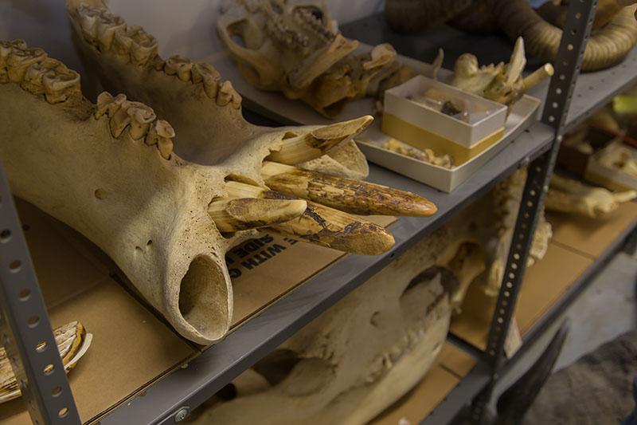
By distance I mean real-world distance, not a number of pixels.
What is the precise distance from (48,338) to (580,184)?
2033 mm

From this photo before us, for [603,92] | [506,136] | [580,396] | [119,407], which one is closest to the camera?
[119,407]

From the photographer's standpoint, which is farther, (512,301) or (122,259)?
(512,301)

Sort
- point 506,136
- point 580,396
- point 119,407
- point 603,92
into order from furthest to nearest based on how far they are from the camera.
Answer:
point 580,396 → point 603,92 → point 506,136 → point 119,407

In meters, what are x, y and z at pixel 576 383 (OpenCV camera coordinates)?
(0.78, 0.52, 1.86)

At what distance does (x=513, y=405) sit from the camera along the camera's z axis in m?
1.70

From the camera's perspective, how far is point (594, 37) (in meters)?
1.57

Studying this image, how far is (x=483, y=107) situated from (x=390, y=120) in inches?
7.0

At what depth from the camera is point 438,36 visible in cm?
177

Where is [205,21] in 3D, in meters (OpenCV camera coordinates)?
(-0.25, -0.42, 1.36)

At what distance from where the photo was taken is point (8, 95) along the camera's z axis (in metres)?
0.82

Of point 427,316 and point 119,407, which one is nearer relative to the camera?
point 119,407

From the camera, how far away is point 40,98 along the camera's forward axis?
0.82 m

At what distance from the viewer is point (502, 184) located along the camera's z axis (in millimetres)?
1601

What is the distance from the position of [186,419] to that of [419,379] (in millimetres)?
675

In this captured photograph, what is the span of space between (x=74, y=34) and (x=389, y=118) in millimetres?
581

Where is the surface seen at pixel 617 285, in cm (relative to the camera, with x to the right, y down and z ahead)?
(117, 28, 241)

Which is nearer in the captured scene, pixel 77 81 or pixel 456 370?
pixel 77 81

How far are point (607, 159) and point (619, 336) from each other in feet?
2.19

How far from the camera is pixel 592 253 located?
211cm

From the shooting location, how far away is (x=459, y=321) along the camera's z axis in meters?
1.86

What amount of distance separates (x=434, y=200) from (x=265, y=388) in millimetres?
479

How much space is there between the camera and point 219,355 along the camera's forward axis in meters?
0.80
